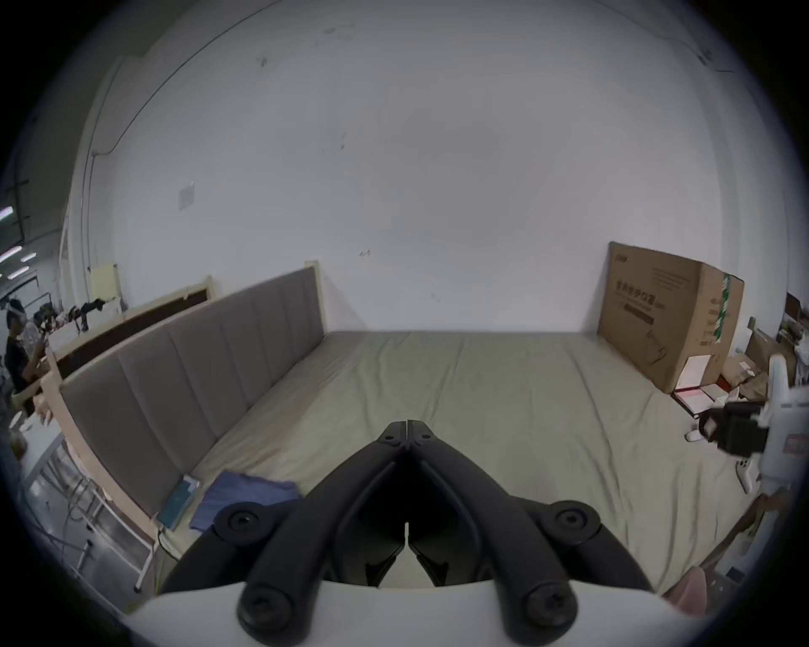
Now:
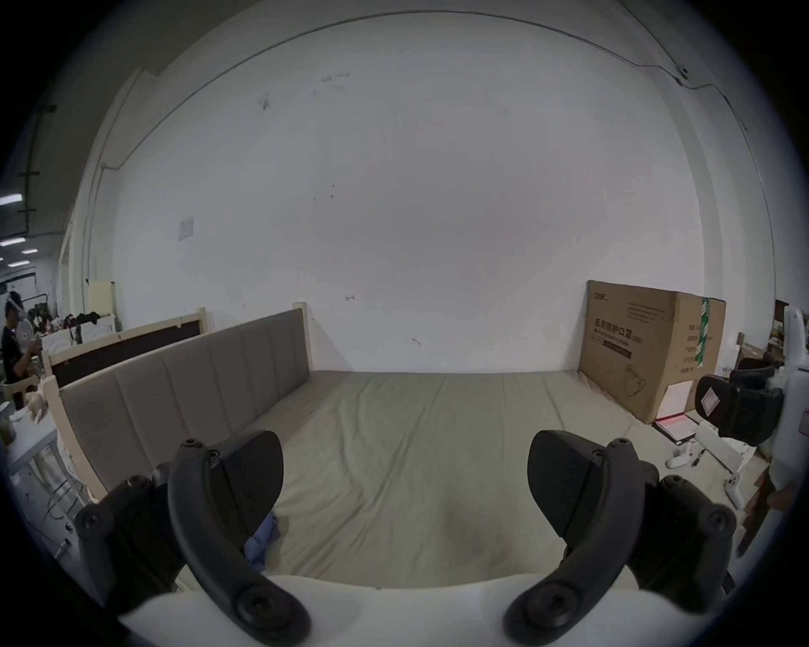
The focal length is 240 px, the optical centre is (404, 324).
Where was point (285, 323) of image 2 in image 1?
[298, 283]
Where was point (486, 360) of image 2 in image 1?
[507, 318]
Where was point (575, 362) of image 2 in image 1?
[595, 324]
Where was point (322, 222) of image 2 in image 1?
[331, 176]
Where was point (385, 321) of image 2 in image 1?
[402, 277]
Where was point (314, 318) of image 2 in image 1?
[327, 276]
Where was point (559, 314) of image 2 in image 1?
[581, 274]
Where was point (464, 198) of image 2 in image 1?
[484, 149]
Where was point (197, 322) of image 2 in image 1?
[205, 292]
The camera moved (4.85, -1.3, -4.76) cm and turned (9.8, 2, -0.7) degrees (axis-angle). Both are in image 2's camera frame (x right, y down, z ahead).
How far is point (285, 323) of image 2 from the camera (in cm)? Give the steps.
Match in image 1: (298, 283)
Lens distortion: too large to triangulate
Estimated depth ~ 100.9 cm
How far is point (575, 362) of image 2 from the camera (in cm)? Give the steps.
Match in image 1: (595, 324)
Lens distortion: too large to triangulate
Estimated depth ~ 109.7 cm
